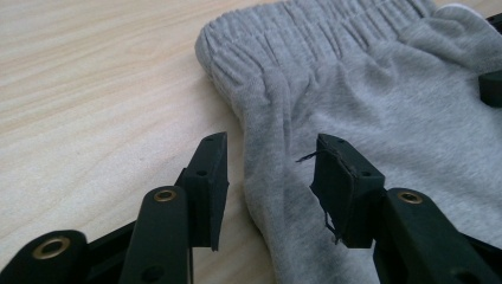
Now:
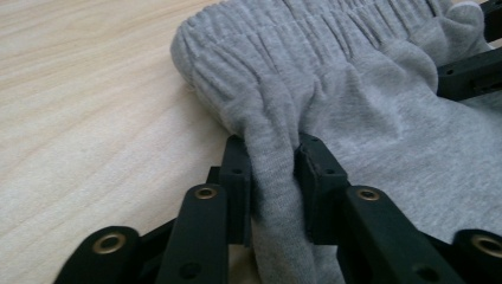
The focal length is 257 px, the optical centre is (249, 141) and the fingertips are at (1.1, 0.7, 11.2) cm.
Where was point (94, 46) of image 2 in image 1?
[148, 68]
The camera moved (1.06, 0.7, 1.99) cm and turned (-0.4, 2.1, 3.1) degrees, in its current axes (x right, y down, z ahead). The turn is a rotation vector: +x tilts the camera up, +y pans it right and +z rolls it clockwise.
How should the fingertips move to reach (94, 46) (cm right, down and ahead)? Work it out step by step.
Same point in image 1: (148, 68)
Lens distortion: small
Corrected for the turn = (148, 68) rotated by (0.4, -2.1, -3.1) degrees = (133, 71)
Shift in x = 133 − 94 = 39 px
Pixels from centre = 133 − 249 = -116 px
Depth = (focal length × move right − pixels from centre × move ahead) ÷ shift = (257 × 1.06 − (-116) × 1.99) ÷ 39 = (272.42 − (-230.84)) ÷ 39 = 503.26 ÷ 39 = 12.9 cm
Right of the camera = (x − centre x) × depth ÷ focal length = (94 − 249) × 12.9 ÷ 257 = -7.8 cm
Down from the camera = (y − centre y) × depth ÷ focal length = (46 − 141) × 12.9 ÷ 257 = -4.8 cm
From the fingertips = (right, down, depth) − fingertips = (-7.8, -4.8, 12.9) − (1.1, 0.7, 11.2) = (-8.9, -5.5, 1.7) cm
Is that point where the fingertips would close? no
